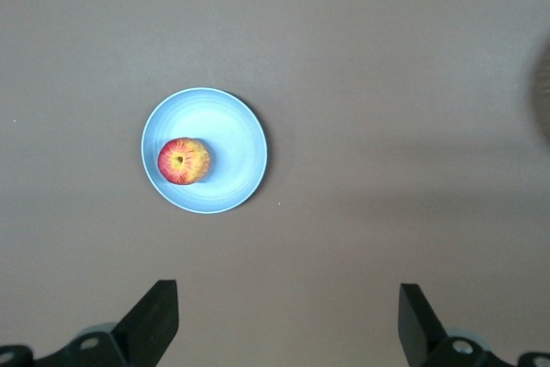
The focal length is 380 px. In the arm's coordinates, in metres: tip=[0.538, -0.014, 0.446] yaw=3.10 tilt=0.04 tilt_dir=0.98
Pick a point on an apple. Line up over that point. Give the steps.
Apple: pixel (184, 161)
Spot straight below the gripper: (312, 167)
Offset right in the picture ≈ -0.186 m
Offset up in the picture ≈ 0.021 m
Picture right, in the arm's axes = (cos(yaw), sin(yaw)) = (cos(3.10), sin(3.10)) = (-0.999, 0.042)
Picture up, in the arm's axes = (-sin(yaw), cos(yaw)) = (-0.042, -0.999)
Move = offset right × picture right + offset up × picture up = -0.186 × (-0.999, 0.042) + 0.021 × (-0.042, -0.999) = (0.185, -0.029) m
New position = tip + move = (0.538, -0.014) + (0.185, -0.029) = (0.723, -0.043) m
Distance to move = √(0.185² + (-0.029)²) = 0.187 m
Lined up before the move (within 0.02 m)? 0.187 ≥ 0.02, so no
